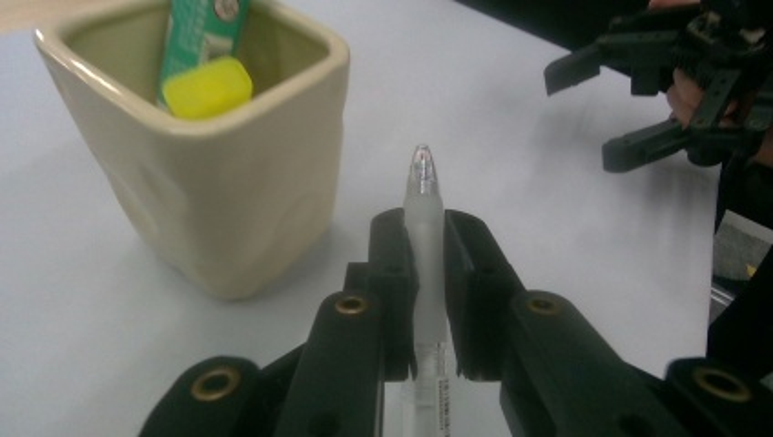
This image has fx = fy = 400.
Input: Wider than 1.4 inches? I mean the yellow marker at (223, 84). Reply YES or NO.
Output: NO
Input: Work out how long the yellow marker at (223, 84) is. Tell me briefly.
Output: Maybe 1.0 inches.
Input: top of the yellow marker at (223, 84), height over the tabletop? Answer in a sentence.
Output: Its top is 4.5 inches up.
